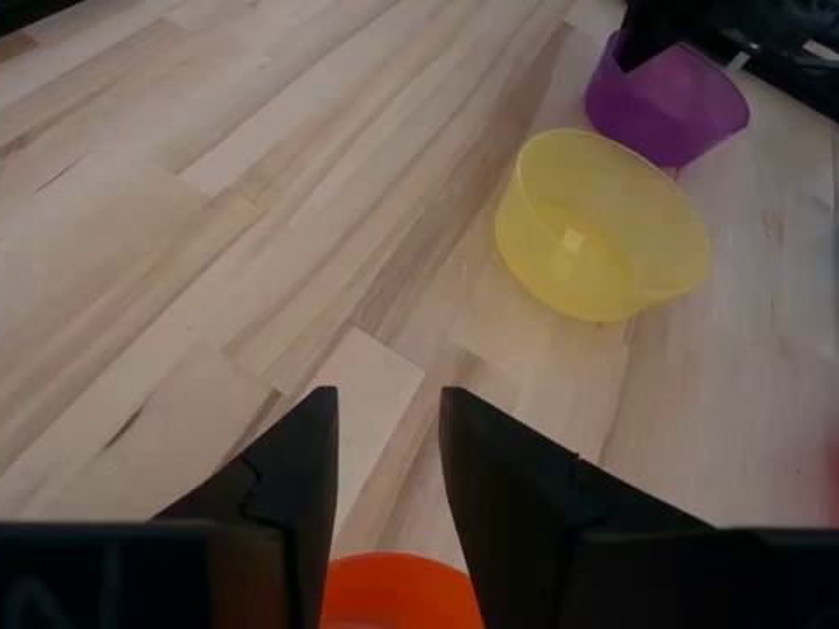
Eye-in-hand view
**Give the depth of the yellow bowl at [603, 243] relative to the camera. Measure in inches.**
~14.0 in.

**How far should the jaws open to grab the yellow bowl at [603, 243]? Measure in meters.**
~0.110 m.

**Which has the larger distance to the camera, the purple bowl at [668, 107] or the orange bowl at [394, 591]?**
The purple bowl.

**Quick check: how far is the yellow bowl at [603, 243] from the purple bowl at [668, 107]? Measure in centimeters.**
~14.5 cm.

